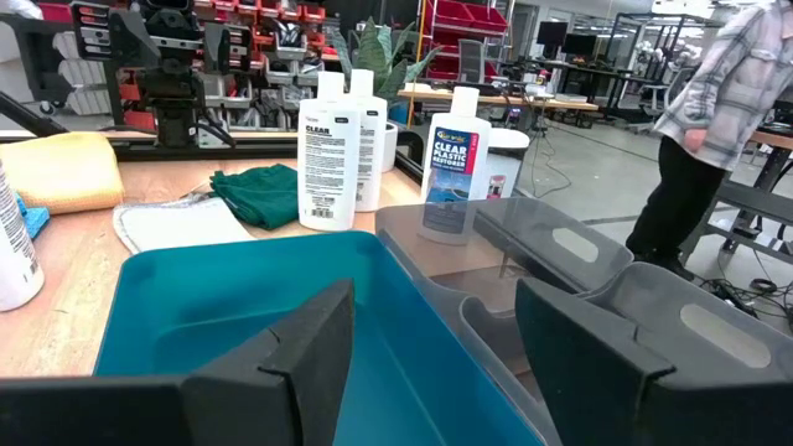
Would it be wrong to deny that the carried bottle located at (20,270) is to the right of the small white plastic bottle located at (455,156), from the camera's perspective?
no
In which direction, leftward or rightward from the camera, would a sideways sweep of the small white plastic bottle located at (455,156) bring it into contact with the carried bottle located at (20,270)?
leftward
